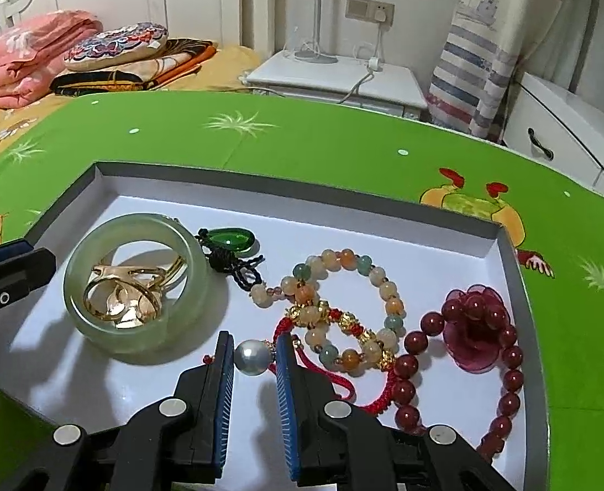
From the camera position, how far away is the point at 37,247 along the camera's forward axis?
16.8 cm

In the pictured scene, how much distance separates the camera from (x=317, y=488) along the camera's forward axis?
0.116m

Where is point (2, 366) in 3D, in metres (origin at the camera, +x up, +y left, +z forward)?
(-0.068, 0.167, 0.128)

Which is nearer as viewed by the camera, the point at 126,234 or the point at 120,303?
the point at 120,303

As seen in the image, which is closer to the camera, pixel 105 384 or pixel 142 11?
pixel 105 384

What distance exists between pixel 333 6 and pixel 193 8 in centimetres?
54.8

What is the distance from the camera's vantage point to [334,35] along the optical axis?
112.2 centimetres

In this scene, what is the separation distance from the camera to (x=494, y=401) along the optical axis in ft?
0.481

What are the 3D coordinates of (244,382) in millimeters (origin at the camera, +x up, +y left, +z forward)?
(-63, 25, 147)

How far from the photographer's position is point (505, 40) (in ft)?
1.936

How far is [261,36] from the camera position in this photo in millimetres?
1133

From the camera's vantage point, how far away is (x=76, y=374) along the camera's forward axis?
13.6 centimetres

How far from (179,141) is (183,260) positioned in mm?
167

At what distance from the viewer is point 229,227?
0.210m

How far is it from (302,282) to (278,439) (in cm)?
7.9

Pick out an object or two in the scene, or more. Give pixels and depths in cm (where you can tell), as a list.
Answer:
- jade bangle (135, 299)
- white tray (506, 249): 19.1 cm

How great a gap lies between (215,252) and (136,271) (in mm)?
48
